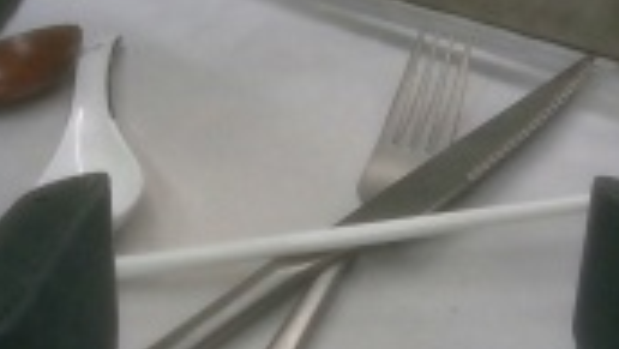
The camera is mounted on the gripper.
> Range to pixel [599, 322], in m?
0.092
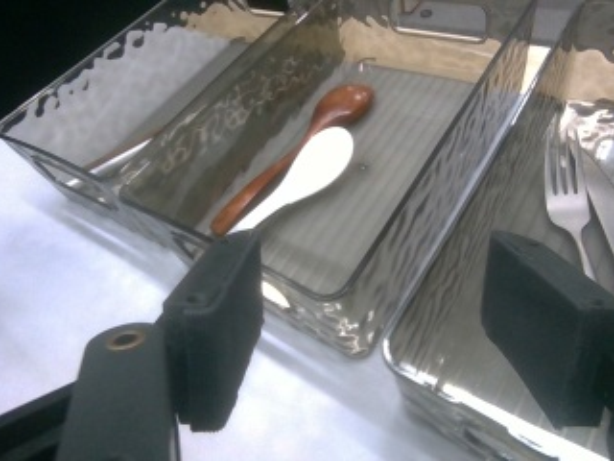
> Range to the fork @ [565, 198], in m?
0.245
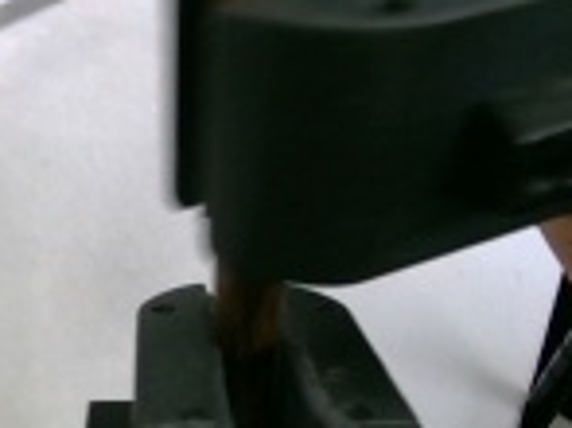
> Range to pixel [558, 196], in m?
0.071
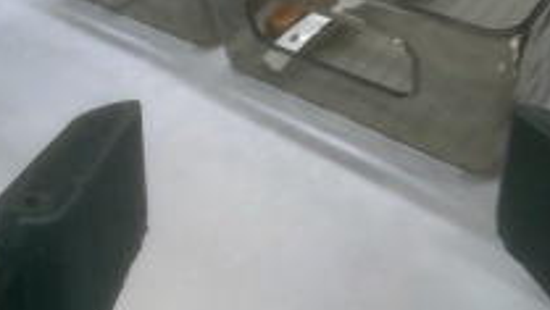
> Range to pixel [69, 227], in m?
0.066
